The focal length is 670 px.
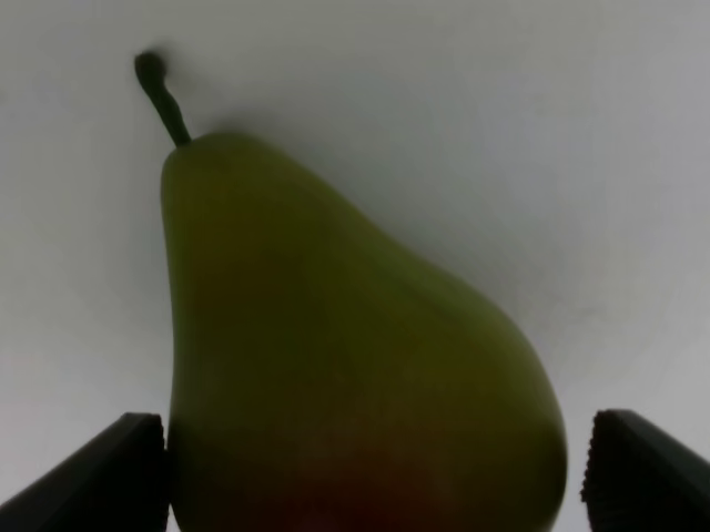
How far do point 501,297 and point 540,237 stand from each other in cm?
1.6

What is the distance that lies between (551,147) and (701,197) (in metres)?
0.035

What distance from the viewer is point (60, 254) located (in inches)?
5.83

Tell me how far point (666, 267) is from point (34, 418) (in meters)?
0.148

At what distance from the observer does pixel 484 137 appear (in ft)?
0.466

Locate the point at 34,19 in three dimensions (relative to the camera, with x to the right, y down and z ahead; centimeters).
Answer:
(-6.3, -4.8, 13.4)

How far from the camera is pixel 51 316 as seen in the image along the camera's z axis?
15.2 cm

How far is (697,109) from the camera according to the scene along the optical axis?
141mm

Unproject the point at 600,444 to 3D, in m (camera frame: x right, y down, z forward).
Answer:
(0.039, 0.029, 0.109)

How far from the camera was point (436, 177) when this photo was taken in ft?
0.474

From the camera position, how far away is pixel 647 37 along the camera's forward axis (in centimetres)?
13.6

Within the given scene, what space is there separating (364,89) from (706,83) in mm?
70

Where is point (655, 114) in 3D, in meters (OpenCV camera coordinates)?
(0.062, -0.031, 0.141)

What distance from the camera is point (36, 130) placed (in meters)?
0.140

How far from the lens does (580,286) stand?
15.2cm

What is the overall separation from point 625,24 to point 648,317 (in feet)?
0.210

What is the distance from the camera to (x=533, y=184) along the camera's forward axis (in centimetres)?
14.5
